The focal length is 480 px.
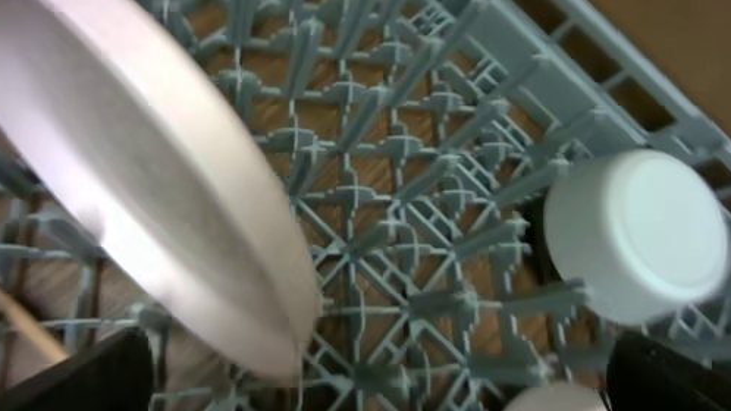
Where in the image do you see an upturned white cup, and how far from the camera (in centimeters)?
(639, 232), 27.7 centimeters

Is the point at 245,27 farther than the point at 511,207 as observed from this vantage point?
No

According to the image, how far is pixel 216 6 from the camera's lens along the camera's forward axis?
33.8 cm

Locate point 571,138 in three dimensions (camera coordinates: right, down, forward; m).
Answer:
(0.171, -0.055, 0.385)

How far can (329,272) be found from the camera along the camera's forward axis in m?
0.30

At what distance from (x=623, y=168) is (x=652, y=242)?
0.158ft

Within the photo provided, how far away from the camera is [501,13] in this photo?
355 millimetres

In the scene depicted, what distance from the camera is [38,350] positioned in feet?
0.84

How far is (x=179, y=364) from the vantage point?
269mm

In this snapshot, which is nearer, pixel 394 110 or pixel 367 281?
pixel 367 281

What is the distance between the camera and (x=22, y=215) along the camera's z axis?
26.8 centimetres

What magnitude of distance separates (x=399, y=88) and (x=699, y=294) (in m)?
0.23

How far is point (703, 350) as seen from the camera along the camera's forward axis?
312 mm

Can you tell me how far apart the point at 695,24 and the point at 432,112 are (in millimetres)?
180

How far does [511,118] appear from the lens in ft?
1.27

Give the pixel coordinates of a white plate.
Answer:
[132, 169]

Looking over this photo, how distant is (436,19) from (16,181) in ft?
1.02

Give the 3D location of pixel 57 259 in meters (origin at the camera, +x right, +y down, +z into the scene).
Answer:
(-0.170, 0.029, 0.269)

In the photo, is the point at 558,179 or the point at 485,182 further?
the point at 485,182
